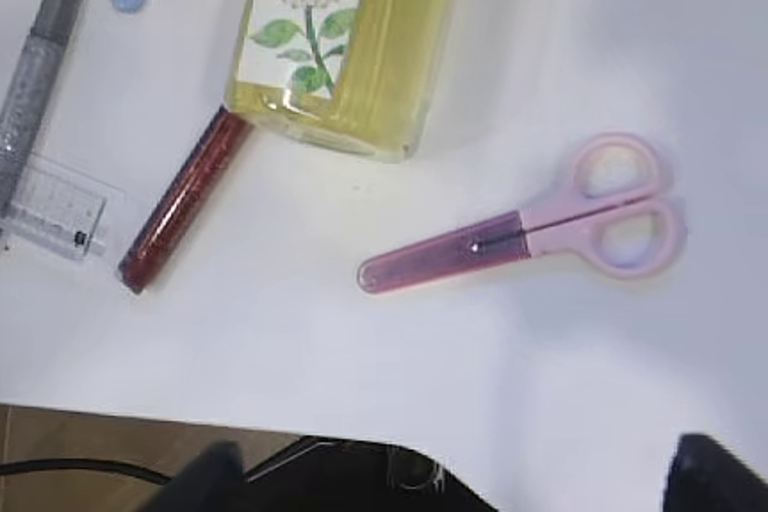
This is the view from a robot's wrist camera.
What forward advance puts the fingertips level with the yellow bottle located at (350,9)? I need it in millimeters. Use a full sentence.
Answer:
Measured along the approach axis, the fingertips are short of the yellow bottle located at (350,9) by 203mm.
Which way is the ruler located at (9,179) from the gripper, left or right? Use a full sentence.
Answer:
Horizontally, the ruler located at (9,179) is offset from the gripper to the left.
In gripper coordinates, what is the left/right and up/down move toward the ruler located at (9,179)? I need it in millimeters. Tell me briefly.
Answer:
The gripper should go 189mm to the left and 47mm down.
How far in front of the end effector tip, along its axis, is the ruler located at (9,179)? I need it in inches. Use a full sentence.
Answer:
Along the tool axis, the ruler located at (9,179) sits beyond the tool tip by 10.9in.
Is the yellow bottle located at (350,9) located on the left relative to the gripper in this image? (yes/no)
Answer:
yes
